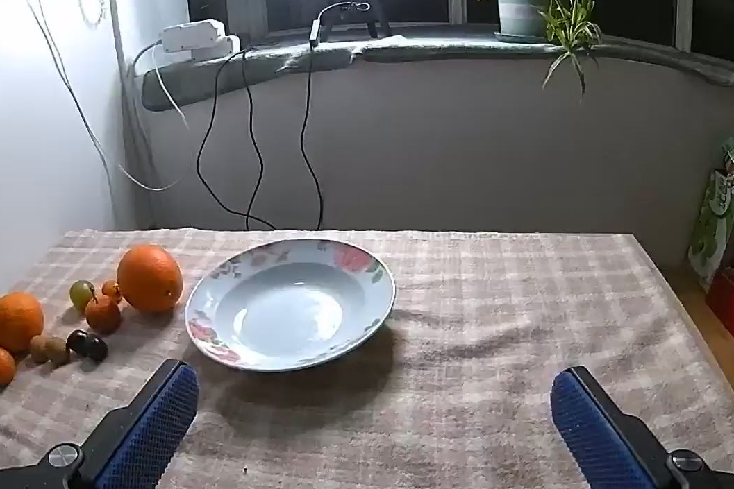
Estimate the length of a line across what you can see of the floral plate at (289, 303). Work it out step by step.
Actual size ≈ 17.8 cm
Edge pixels: (188, 331), (392, 277)
Size in the image = √((392 - 188)² + (331 - 277)²) = 211 px
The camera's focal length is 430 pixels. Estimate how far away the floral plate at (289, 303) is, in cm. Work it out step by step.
Distance from the camera = focal length · actual size / size in the image = 430 · 17.8 / 211 = 36.3 cm
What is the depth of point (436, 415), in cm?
27.7
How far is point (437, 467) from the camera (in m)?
0.24
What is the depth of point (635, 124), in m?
0.66
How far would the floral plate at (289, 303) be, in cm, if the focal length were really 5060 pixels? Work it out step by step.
Distance from the camera = focal length · actual size / size in the image = 5060 · 17.8 / 211 = 426.9 cm
